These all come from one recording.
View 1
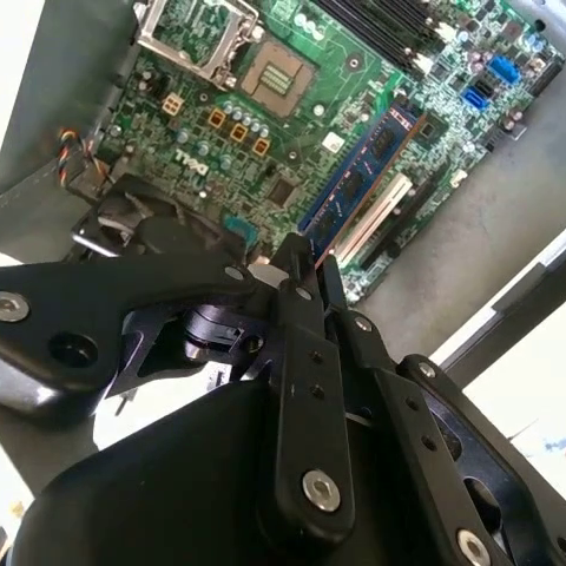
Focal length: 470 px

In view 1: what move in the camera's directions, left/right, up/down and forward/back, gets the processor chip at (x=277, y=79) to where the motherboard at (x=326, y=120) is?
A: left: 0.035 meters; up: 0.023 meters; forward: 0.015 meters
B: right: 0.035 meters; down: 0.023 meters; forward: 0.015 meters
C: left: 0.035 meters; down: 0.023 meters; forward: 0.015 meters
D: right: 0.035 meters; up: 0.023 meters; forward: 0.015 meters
B
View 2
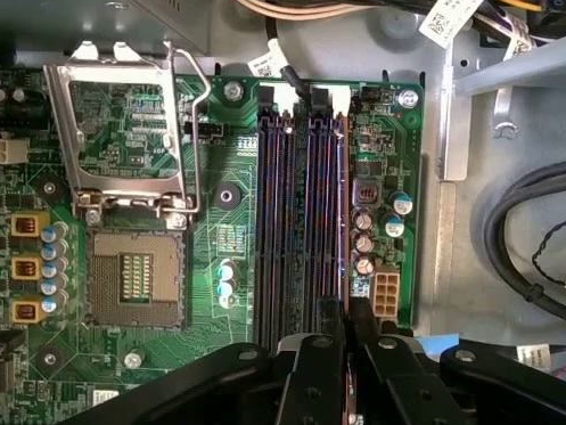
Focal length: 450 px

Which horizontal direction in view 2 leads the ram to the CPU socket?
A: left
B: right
A
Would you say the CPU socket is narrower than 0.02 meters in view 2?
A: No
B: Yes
A
